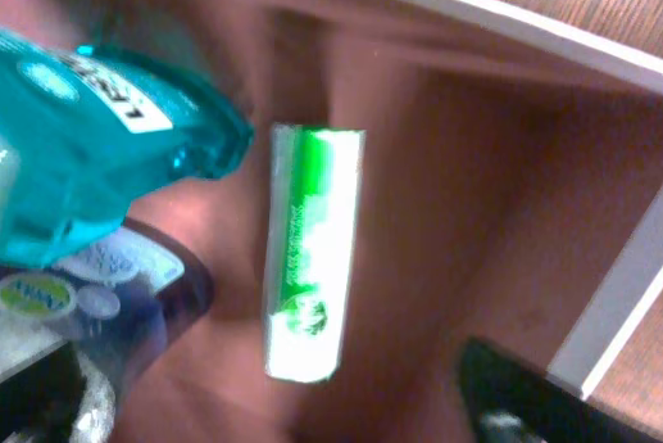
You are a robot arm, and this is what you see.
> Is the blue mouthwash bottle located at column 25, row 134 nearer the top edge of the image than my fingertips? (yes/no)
Yes
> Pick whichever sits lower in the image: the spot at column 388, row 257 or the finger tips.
The finger tips
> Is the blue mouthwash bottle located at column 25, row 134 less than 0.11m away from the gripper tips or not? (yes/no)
Yes
